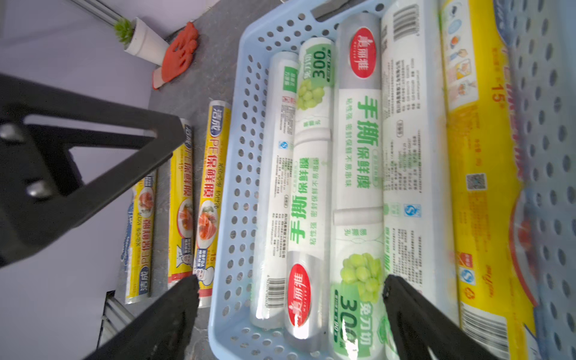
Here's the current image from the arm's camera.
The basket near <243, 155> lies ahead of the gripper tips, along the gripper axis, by 166 millimeters.
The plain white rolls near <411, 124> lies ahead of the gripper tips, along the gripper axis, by 98 millimeters.
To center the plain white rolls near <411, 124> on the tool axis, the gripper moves 96 millimeters right and 50 millimeters up.
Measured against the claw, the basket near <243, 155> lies left.
